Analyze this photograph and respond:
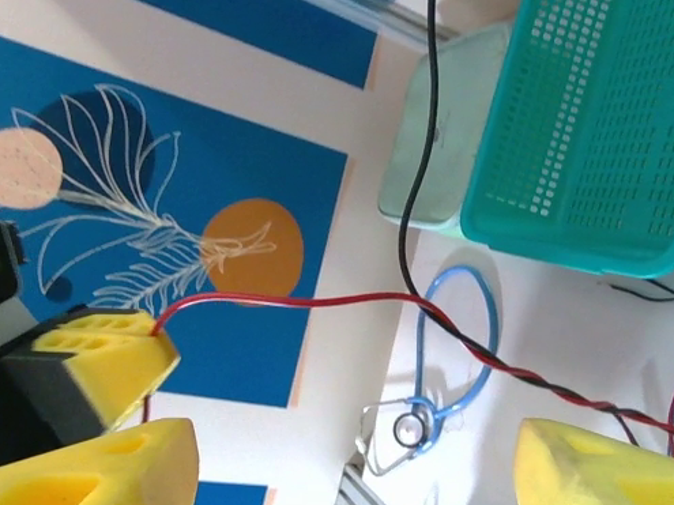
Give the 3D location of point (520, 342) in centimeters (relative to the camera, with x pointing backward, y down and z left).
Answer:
(-59.4, 10.1, -20.6)

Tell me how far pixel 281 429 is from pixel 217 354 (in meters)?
0.161

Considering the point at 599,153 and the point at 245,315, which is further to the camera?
the point at 245,315

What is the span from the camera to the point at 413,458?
0.723 meters

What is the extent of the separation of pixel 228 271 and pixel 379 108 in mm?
360

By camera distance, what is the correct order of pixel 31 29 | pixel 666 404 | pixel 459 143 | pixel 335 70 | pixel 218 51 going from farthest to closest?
pixel 335 70 > pixel 218 51 > pixel 31 29 > pixel 459 143 > pixel 666 404

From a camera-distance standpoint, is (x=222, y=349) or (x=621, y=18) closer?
(x=621, y=18)

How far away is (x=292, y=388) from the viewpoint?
33.10 inches

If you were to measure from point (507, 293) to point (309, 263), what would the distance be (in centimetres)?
32.4

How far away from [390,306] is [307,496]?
1.094 feet

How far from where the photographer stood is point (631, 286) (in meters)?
0.484

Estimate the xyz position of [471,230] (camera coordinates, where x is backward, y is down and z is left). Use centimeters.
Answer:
(-55.4, -2.3, -14.0)

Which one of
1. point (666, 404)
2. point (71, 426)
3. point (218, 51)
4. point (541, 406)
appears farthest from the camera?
point (218, 51)

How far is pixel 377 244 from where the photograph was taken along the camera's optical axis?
88.6 cm

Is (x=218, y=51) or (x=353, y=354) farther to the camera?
(x=353, y=354)

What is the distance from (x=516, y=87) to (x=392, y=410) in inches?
18.85

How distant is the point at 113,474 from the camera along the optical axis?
0.234 ft

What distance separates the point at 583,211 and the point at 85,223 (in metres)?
0.619

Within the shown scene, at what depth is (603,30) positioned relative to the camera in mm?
571

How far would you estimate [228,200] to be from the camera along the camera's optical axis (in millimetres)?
791

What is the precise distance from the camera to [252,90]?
0.798 metres

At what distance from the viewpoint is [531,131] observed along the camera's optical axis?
22.46 inches

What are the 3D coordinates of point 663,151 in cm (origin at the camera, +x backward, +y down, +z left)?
(-48.0, -9.2, -30.0)
